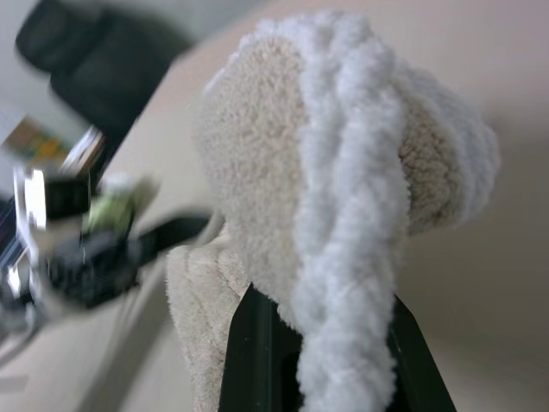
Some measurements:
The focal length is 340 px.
Operator: Checking: how far is pixel (419, 110) from my camera right now? [cm] Use a full sentence.
Robot: Pixel (419, 110) sits 6cm from the camera.
Operator: 4cm — is pixel (340, 336) closer than that to the camera?
Robot: no
Operator: Estimate, in the real 3D scene, the distance from pixel (105, 213) to pixel (304, 333). [cm] Use a full sentence.
Robot: In the real scene, pixel (105, 213) and pixel (304, 333) are separated by 47cm, point to point.
Operator: What distance is pixel (304, 333) from the camera at? [cm] Use a full sentence.
Robot: The image puts pixel (304, 333) at a depth of 6cm.
Operator: Distance of pixel (340, 336) relative to pixel (419, 110)? [cm] Use a full sentence.
Robot: Pixel (340, 336) lies at a distance from pixel (419, 110) of about 4cm.
Operator: Which lies at a shorter distance from the camera: pixel (267, 316) or pixel (105, 213)? Use a full sentence.
Robot: Measured from the camera, the closer of pixel (267, 316) and pixel (105, 213) is pixel (267, 316).
